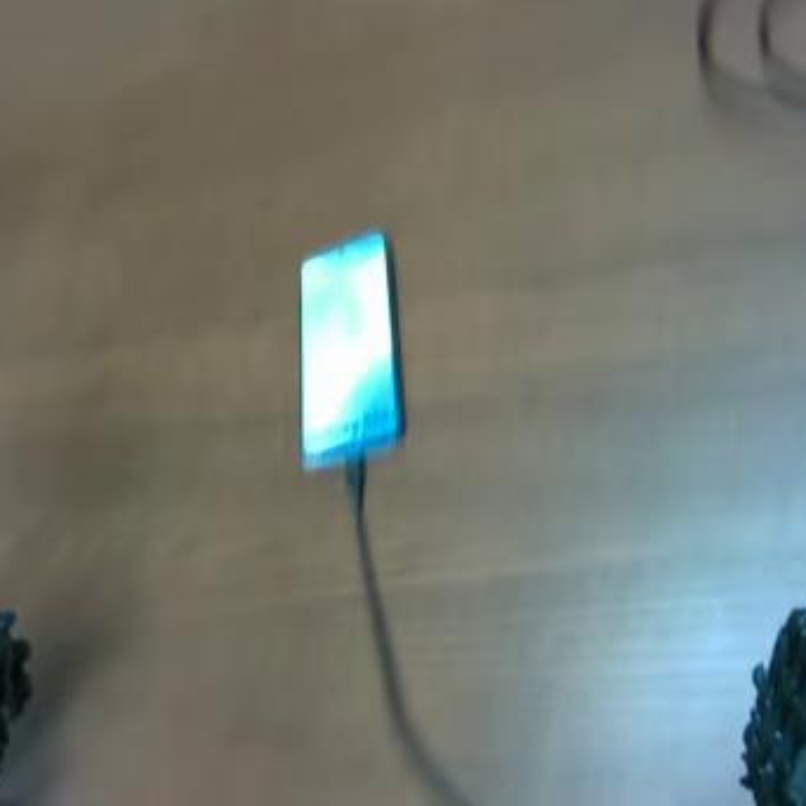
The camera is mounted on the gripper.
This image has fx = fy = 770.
Input: Side of the phone with respect to the end effector: left or right?
Output: Left
Input: Project the fingertip-to-phone vector onto the approach axis: how long is it?
Output: About 42.8 cm
